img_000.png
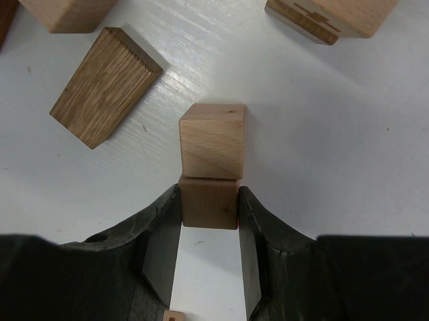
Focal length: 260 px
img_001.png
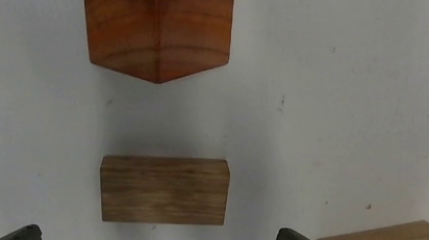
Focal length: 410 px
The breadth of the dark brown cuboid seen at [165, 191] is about 3 cm.
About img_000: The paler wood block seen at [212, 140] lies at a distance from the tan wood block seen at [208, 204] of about 3 cm.
